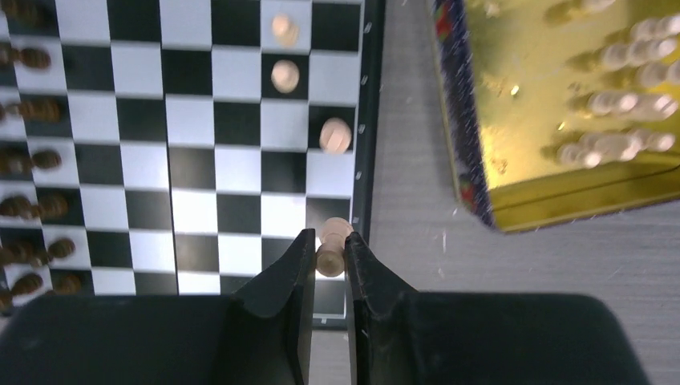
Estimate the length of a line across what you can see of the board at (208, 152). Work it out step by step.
Physical size ≈ 23.7 cm
Edges: (28, 152), (374, 152)
Size in the image = 374 - 28 = 346 px
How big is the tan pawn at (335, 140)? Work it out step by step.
Physical size ≈ 2.3 cm
Edges: (335, 118), (335, 153)
Size in the image = 153 - 118 = 35 px
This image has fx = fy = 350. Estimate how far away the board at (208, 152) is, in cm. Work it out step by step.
Distance = focal length * physical size / size in the image = 350 * 23.7 / 346 = 24.0 cm
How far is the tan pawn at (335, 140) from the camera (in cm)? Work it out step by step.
Distance = focal length * physical size / size in the image = 350 * 2.3 / 35 = 23.0 cm
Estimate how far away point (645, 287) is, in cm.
28.1
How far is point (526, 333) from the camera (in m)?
0.031
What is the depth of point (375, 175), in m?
0.258
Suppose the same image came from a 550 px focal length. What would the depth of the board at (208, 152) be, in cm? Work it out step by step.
Distance = focal length * physical size / size in the image = 550 * 23.7 / 346 = 37.7 cm
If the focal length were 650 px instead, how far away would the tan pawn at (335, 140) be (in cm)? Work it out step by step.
Distance = focal length * physical size / size in the image = 650 * 2.3 / 35 = 42.7 cm
